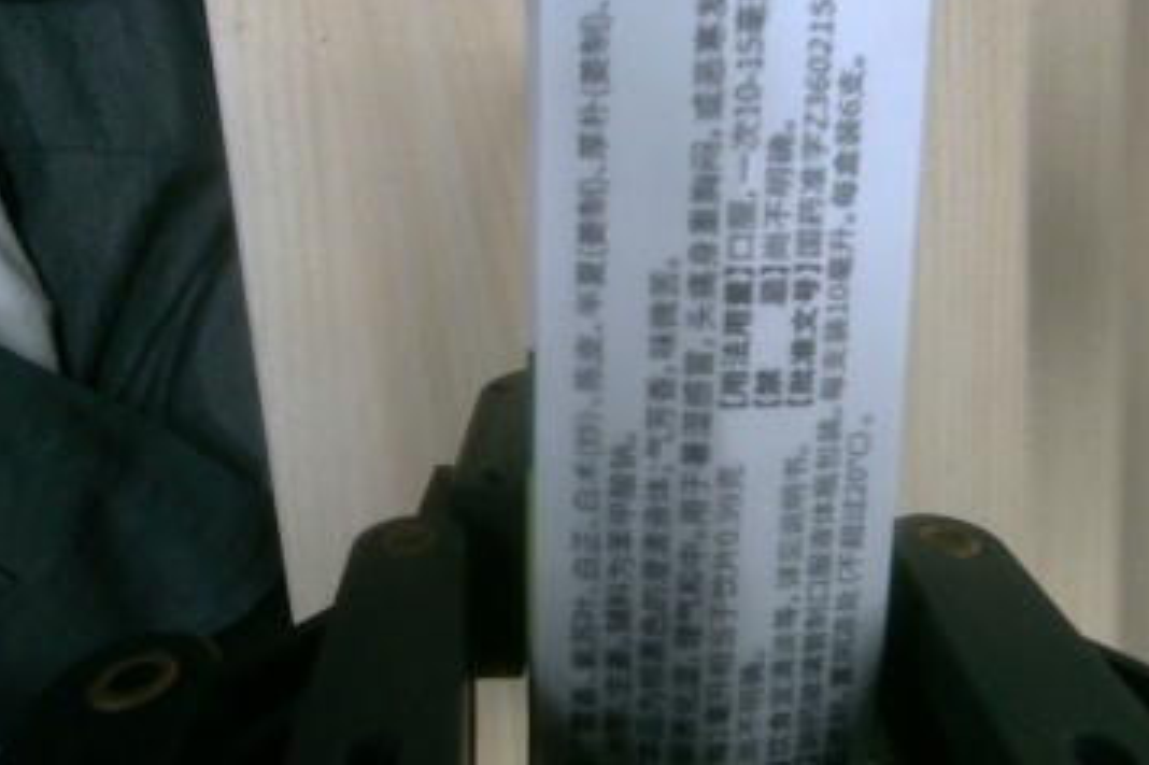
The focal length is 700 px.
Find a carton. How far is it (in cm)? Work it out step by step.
Location: (718, 363)
Opposite edges: (538, 376), (902, 378)
Apparent span = √((902 − 538)² + (378 − 376)²) = 364 px
Physical span ≈ 3.2 cm
Depth = focal length × physical span / apparent span = 700 × 3.2 / 364 = 6.2 cm
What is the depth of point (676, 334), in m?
0.059
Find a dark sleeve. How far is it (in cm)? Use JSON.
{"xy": [66, 476], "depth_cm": 21.0}
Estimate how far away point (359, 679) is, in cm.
5.6
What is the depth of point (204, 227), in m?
0.235
